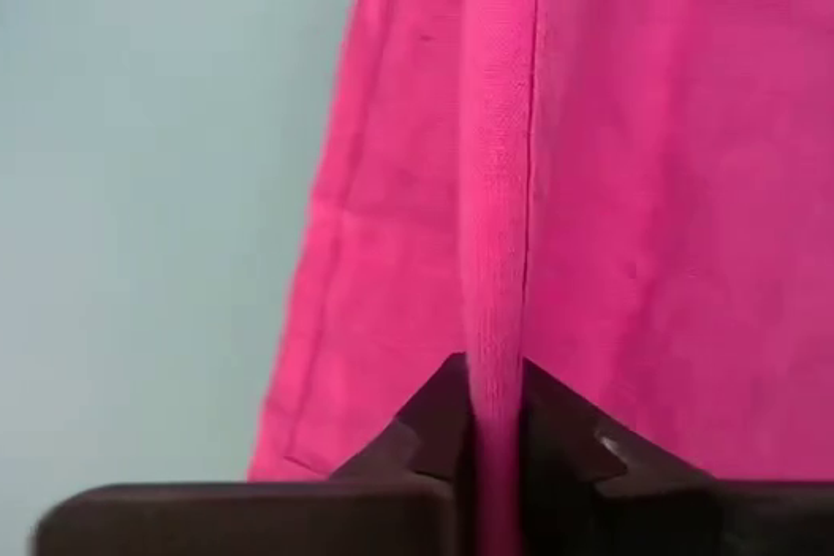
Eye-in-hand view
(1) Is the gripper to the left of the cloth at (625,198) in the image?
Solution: Yes
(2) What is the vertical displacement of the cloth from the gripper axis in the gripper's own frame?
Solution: Up: 2.6 centimetres
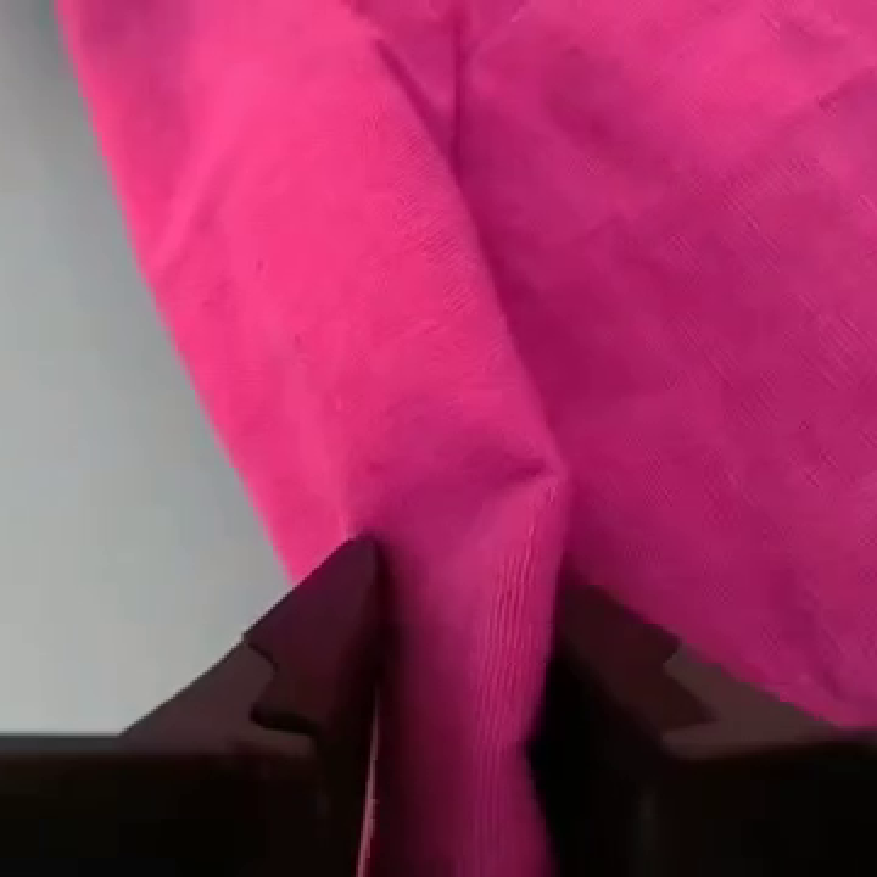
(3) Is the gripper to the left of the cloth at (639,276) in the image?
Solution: Yes
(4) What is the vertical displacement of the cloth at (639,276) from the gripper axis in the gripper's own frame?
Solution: Up: 3.6 centimetres
